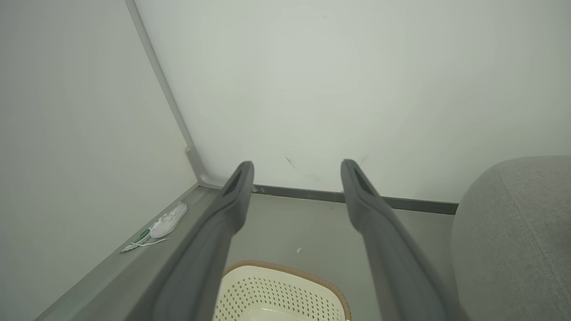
line length the basket at [328, 294] to point [523, 150]: 55.7 cm
sensor-to-basket at [328, 294] distance: 41.6 cm
depth difference (point [173, 235] farther than point [523, 150]): 34.2 cm
